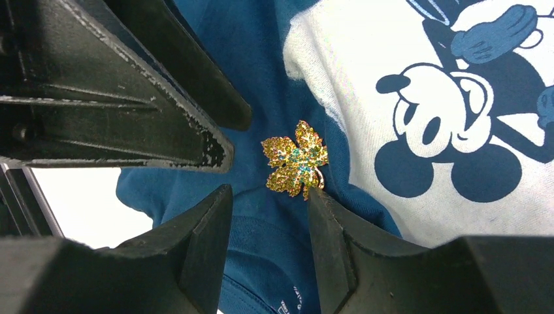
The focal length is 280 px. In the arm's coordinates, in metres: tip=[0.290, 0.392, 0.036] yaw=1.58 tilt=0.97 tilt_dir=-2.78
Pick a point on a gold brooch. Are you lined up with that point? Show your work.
Gold brooch: at (296, 160)
Spot straight below the gripper: (282, 188)
Error right in the image ≈ 0.010 m
Error up in the image ≈ 0.016 m
Image right, in the arm's axes = (cos(yaw), sin(yaw)) = (cos(1.58), sin(1.58)) = (-0.009, 1.000)
Image up, in the arm's axes = (-sin(yaw), cos(yaw)) = (-1.000, -0.009)
Move = error right * image right + error up * image up = 0.010 * (-0.009, 1.000) + 0.016 * (-1.000, -0.009) = (-0.016, 0.010) m
Target = tip + move = (0.290, 0.392) + (-0.016, 0.010) = (0.274, 0.402) m
Length of the move = sqrt((-0.016)^2 + 0.010^2) = 0.019 m
Lined up (within 0.02 m)? 0.019 < 0.02, so yes
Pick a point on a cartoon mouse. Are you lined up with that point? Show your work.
Cartoon mouse: at (455, 101)
Spot straight below the gripper: (282, 188)
Error right in the image ≈ 0.086 m
Error up in the image ≈ 0.044 m
Image right, in the arm's axes = (cos(yaw), sin(yaw)) = (cos(1.58), sin(1.58)) = (-0.009, 1.000)
Image up, in the arm's axes = (-sin(yaw), cos(yaw)) = (-1.000, -0.009)
Move = error right * image right + error up * image up = 0.086 * (-0.009, 1.000) + 0.044 * (-1.000, -0.009) = (-0.045, 0.086) m
Target = tip + move = (0.290, 0.392) + (-0.045, 0.086) = (0.245, 0.478) m
Length of the move = sqrt((-0.045)^2 + 0.086^2) = 0.097 m
Lined up (within 0.02 m)? 0.097 >= 0.02, so no
